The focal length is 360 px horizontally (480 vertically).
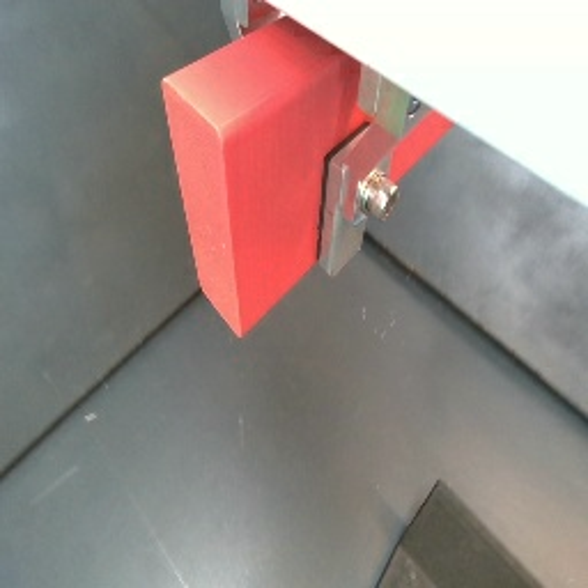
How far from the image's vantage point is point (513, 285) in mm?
281

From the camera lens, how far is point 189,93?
95 mm

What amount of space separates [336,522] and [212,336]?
0.14 meters

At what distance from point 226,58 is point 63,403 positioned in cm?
22.9

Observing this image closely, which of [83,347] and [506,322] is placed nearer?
[83,347]

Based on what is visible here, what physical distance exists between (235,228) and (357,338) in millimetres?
207

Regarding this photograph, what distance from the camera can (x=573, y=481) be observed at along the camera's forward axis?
249 millimetres

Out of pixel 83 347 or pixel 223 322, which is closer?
pixel 83 347

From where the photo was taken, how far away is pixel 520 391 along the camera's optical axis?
27.8 cm

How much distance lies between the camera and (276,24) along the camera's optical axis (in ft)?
0.36

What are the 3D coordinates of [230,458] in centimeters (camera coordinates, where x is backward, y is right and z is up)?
(-24.9, -3.9, -8.4)

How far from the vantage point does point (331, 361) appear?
0.28 metres

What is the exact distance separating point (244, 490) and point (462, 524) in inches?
5.25

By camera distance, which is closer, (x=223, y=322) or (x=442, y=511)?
(x=442, y=511)

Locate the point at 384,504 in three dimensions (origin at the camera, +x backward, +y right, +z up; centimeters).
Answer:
(-23.8, 6.5, -10.4)

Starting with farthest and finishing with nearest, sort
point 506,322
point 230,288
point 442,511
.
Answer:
1. point 506,322
2. point 442,511
3. point 230,288

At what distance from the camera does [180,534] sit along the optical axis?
22.6 cm

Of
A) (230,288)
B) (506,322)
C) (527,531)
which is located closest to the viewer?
(230,288)

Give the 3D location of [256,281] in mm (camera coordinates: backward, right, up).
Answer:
(-124, -11, 4)

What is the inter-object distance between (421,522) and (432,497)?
1.5 centimetres

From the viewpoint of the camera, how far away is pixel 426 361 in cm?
28.7

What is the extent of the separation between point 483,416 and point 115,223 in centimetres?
29.4

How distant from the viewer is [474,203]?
29.4cm
